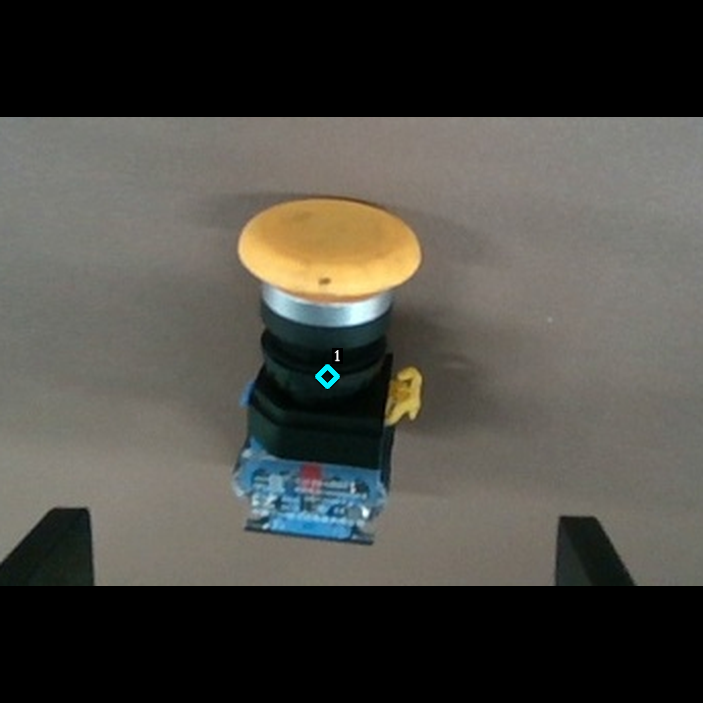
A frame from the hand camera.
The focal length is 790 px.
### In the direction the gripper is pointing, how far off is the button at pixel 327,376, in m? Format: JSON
{"answer_m": 0.011}

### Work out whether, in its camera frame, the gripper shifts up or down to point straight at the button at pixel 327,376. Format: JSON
{"answer": "up"}

